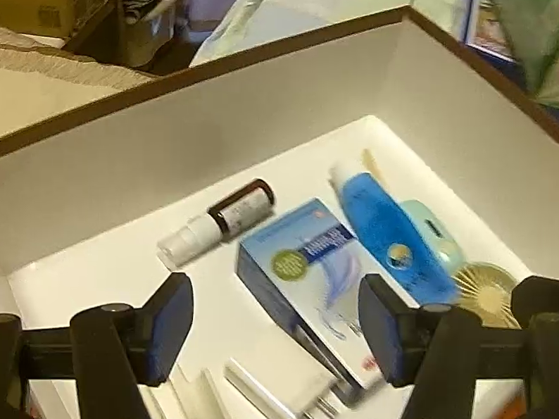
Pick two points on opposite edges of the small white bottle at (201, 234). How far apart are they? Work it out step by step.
Physical size: about 9.0 cm
Edge pixels: (160, 260), (272, 191)
Apparent size = sqrt((272 - 160)^2 + (260 - 191)^2) = 132 px
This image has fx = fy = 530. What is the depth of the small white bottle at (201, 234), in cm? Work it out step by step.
Depth = focal length * physical size / apparent size = 530 * 9.0 / 132 = 36.1 cm
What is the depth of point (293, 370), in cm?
28.0
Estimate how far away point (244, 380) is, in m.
0.276
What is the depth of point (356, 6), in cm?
58.6
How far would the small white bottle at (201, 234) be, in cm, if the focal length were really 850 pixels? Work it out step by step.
Depth = focal length * physical size / apparent size = 850 * 9.0 / 132 = 58.0 cm
